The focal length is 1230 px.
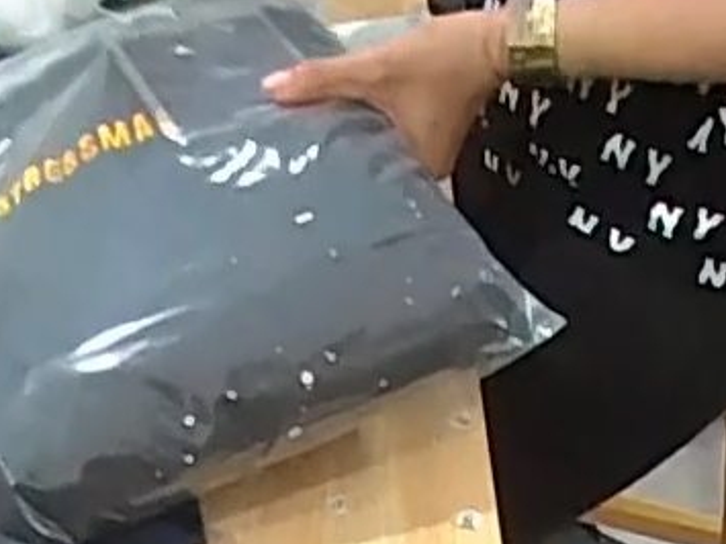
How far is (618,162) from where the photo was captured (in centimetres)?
65.3

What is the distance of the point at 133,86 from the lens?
623 mm

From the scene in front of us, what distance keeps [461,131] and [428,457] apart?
0.19 m

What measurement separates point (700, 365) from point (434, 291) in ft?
0.75

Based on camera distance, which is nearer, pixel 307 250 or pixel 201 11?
pixel 307 250

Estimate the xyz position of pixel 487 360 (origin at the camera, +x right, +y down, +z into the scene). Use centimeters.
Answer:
(5.3, 3.8, 52.4)

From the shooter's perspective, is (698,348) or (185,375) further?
(698,348)

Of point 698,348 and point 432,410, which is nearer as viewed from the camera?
point 432,410

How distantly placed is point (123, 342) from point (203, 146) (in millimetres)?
127

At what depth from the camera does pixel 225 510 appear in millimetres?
551

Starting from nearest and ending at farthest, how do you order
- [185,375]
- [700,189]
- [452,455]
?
[185,375] < [452,455] < [700,189]

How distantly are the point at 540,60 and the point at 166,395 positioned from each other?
9.89 inches

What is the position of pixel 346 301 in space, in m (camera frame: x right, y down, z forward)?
(-0.007, 0.013, 0.517)

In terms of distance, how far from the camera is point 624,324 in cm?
65.7

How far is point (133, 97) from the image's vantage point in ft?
2.01

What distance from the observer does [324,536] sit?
54.3 cm

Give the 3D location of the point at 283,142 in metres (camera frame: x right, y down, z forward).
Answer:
(-0.038, -0.063, 0.600)

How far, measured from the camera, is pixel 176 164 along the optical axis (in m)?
0.59

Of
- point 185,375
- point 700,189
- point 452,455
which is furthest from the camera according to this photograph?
point 700,189

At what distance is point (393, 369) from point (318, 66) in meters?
0.17

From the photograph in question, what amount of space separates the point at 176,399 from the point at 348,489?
0.10m

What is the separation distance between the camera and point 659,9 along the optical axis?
22.80 inches

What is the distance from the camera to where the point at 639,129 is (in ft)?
2.10
